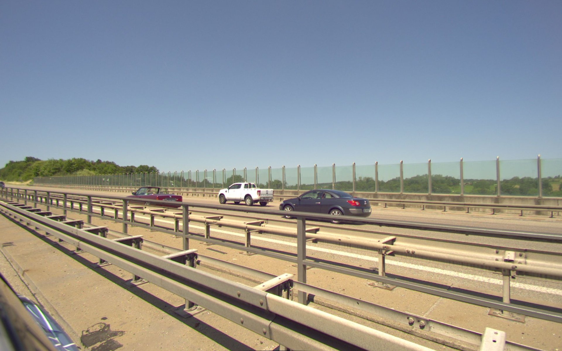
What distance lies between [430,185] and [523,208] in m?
5.47

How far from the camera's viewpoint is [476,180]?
19387mm

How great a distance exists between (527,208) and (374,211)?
12106 mm

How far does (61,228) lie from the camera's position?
5.27 m

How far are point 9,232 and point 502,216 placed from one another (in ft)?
73.1

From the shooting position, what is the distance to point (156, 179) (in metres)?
49.1

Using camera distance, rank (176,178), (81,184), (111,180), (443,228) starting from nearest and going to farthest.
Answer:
(443,228) → (176,178) → (111,180) → (81,184)

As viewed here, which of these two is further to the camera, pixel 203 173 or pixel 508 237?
pixel 203 173

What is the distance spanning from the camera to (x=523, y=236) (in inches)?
366

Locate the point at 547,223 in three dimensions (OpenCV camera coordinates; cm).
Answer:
(1294, 227, 1396)

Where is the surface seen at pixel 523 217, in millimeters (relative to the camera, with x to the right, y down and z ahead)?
(13727, 2305, 16220)

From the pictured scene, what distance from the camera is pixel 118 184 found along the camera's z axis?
5952cm

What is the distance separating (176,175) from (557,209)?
42521 mm

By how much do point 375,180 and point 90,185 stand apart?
72581 mm

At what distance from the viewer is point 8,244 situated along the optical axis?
6470 millimetres

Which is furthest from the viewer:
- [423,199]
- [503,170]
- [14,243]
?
[423,199]

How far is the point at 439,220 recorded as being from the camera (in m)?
14.2

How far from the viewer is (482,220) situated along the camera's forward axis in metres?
15.1

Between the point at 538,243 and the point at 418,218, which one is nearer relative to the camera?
the point at 538,243

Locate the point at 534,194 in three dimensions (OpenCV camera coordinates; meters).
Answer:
(15.35, 1.18, 17.39)

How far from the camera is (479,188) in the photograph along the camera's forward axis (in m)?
19.2

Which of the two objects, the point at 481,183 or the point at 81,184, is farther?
the point at 81,184

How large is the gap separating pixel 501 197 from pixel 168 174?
42152mm
